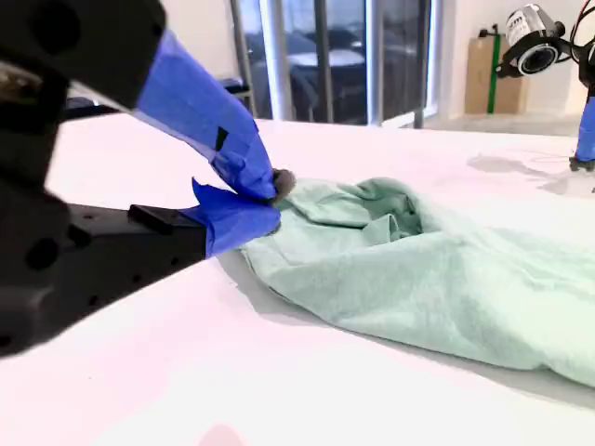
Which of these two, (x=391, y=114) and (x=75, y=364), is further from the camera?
(x=391, y=114)

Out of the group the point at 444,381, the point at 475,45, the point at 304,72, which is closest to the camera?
the point at 444,381

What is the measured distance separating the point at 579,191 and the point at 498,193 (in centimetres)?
5.7

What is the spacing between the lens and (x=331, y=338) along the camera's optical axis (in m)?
0.175

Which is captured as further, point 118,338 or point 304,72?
point 304,72

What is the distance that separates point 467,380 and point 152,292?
0.544 feet

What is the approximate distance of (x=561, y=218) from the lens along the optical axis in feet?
0.881

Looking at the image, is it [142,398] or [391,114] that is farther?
[391,114]

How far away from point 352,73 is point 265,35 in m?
0.639

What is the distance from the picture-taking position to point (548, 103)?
2920 mm

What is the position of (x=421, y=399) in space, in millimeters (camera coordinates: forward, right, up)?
(141, 36, -70)

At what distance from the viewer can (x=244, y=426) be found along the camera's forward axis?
13.6 centimetres

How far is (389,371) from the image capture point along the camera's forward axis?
154mm

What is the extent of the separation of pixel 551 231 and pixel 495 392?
14.8cm

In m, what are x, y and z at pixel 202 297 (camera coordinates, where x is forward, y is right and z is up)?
(0.215, -0.062, -0.049)

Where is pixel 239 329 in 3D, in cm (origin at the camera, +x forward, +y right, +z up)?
(18.7, -3.7, -5.8)

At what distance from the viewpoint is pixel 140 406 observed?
148 millimetres

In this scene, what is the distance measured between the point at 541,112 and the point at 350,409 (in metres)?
3.368

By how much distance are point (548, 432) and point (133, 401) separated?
14.0cm

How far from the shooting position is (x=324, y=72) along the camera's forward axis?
229.2 centimetres

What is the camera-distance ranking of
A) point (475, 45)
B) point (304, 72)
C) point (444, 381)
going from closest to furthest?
point (444, 381), point (304, 72), point (475, 45)

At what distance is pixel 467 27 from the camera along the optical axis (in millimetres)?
2882

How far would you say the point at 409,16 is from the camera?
264.8cm
